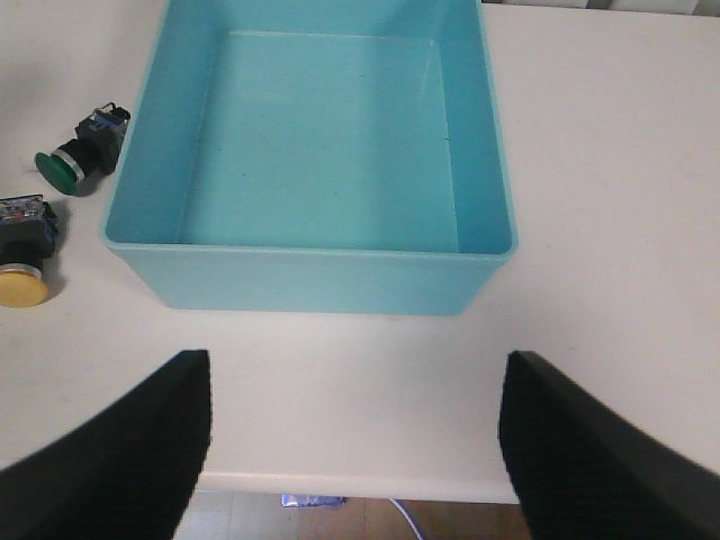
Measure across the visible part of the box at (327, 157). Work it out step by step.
Physical span ≈ 23.4 cm
Opposite edges: (122, 157), (502, 157)
Span in pixels = 502 − 122 = 380 px
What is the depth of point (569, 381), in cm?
10.1
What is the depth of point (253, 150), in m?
0.468
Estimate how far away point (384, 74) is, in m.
0.518
